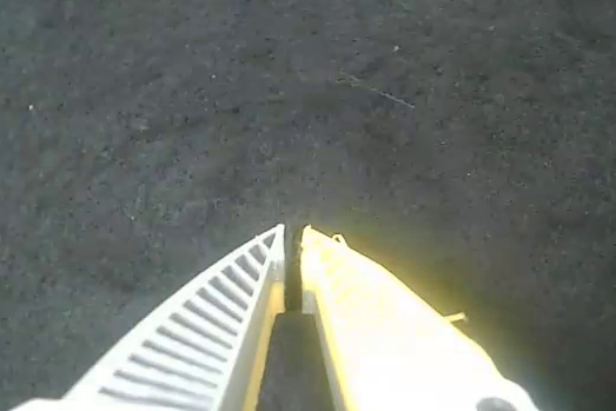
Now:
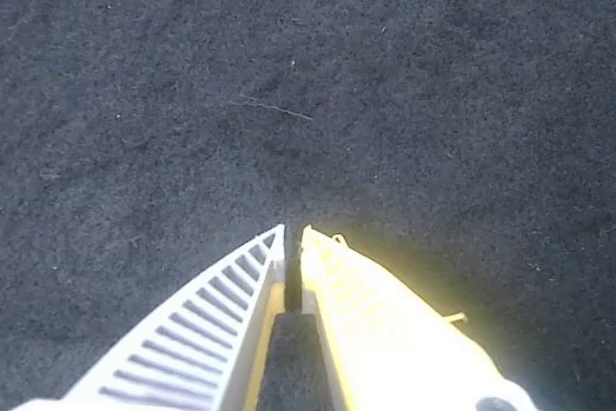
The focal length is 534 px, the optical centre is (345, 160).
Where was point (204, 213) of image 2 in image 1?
[288, 186]
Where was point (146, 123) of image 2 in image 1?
[241, 87]
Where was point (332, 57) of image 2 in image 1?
[437, 47]
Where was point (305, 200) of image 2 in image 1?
[393, 188]
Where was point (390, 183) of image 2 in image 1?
[480, 182]
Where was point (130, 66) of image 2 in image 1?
[230, 29]
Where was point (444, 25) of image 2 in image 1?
[555, 31]
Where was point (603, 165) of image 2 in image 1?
out of view
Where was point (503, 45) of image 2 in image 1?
[614, 60]
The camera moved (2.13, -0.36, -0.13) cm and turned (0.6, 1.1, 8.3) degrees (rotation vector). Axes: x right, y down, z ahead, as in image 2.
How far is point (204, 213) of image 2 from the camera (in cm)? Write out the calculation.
Same point in image 1: (288, 186)
Lens distortion: small
With the camera's turn undone = (288, 186) rotated by (-0.6, -1.1, -8.3) degrees = (282, 200)
Shift in x = 282 - 204 = 78 px
Pixels from centre = 282 - 345 = -63 px
Depth = (focal length * move right - pixels from centre * move ahead) / shift = (534 * 2.13 - (-63) * (-0.13)) / 78 = (1137.42 - 8.19) / 78 = 1129.23 / 78 = 14.5 cm
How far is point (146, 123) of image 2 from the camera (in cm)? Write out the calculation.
Same point in image 1: (241, 87)
Lens distortion: small
With the camera's turn undone = (241, 87) rotated by (-0.6, -1.1, -8.3) degrees = (221, 109)
Shift in x = 221 - 146 = 75 px
Pixels from centre = 221 - 345 = -124 px
Depth = (focal length * move right - pixels from centre * move ahead) / shift = (534 * 2.13 - (-124) * (-0.13)) / 75 = (1137.42 - 16.12) / 75 = 1121.3 / 75 = 15.0 cm
